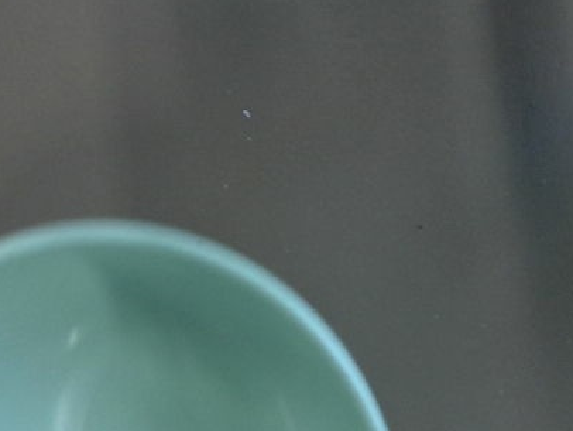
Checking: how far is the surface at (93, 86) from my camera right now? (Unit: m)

Depth: 0.214 m.

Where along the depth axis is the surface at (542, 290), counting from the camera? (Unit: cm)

It's 19.7 cm away.

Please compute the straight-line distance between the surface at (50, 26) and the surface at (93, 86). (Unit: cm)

Somewhere around 2.5 cm.

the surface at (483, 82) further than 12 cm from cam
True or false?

true

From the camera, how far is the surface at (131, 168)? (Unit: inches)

About 8.3 in.

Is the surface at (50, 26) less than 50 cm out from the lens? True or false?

true

